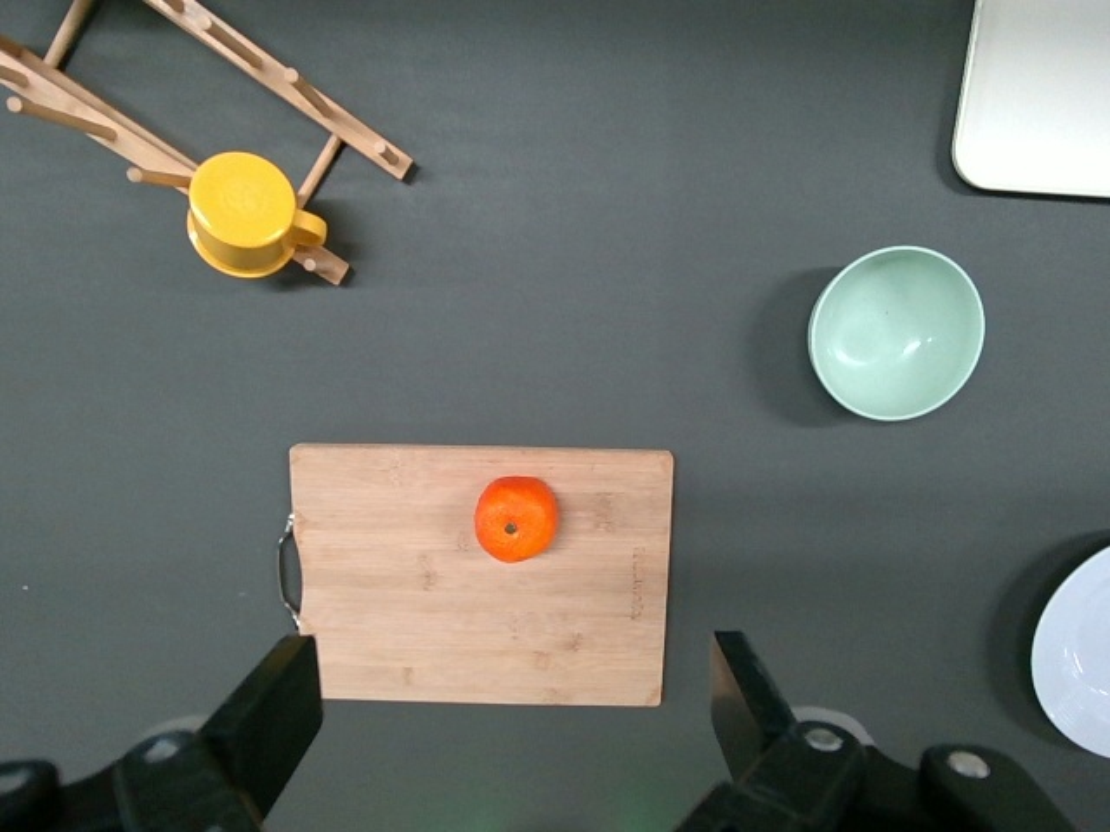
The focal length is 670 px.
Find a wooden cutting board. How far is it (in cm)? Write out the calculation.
Position in the image: (413, 616)
Opposite edges: (301, 571), (667, 578)
Span in pixels = √((667 − 301)² + (578 − 571)²) = 366 px
Actual span ≈ 32.9 cm
Distance from the camera = focal length × actual span ÷ span in pixels = 670 × 32.9 ÷ 366 = 60.2 cm
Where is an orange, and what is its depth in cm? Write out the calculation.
Position in the image: (517, 510)
Opposite edges: (474, 520), (557, 520)
Span in pixels = 557 − 474 = 83 px
Actual span ≈ 6.7 cm
Distance from the camera = focal length × actual span ÷ span in pixels = 670 × 6.7 ÷ 83 = 54.1 cm
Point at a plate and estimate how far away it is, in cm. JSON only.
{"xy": [1072, 628], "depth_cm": 59.3}
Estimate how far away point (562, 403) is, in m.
0.58
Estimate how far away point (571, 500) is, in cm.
58.7
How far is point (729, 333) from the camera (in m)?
0.57
